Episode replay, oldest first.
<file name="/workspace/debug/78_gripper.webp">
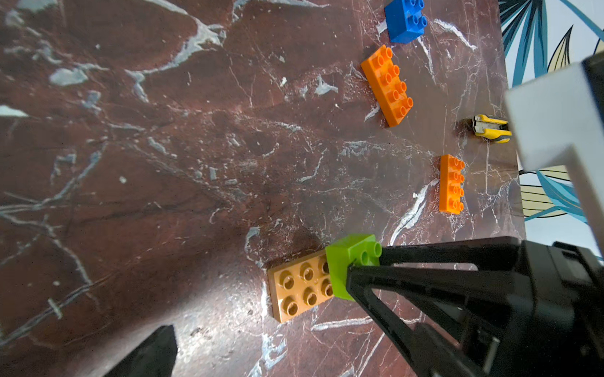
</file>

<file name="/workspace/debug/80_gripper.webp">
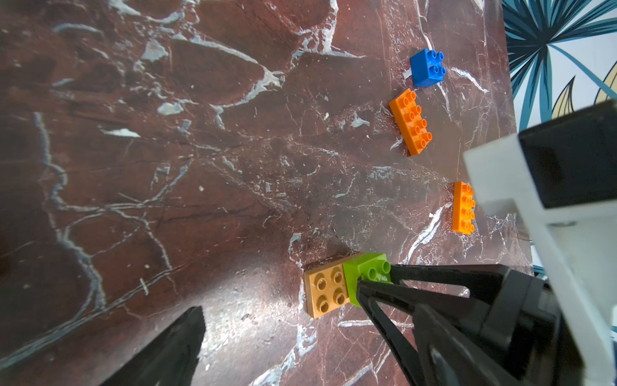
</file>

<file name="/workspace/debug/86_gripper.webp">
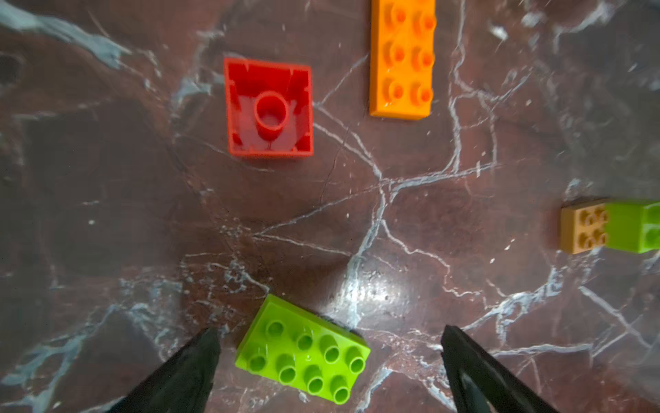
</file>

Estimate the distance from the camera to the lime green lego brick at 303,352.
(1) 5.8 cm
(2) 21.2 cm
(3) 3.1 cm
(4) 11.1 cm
4
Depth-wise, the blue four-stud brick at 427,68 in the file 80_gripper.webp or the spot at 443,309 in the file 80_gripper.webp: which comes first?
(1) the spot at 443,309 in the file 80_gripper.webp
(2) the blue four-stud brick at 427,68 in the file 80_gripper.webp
1
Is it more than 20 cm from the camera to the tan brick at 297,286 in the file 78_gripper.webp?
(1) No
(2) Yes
1
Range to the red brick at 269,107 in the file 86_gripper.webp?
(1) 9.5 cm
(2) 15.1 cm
1
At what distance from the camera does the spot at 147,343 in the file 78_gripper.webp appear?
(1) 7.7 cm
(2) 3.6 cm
1
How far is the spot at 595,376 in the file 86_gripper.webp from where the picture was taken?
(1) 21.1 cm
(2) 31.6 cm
1
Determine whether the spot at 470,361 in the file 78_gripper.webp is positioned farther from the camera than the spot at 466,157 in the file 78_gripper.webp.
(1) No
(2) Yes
1
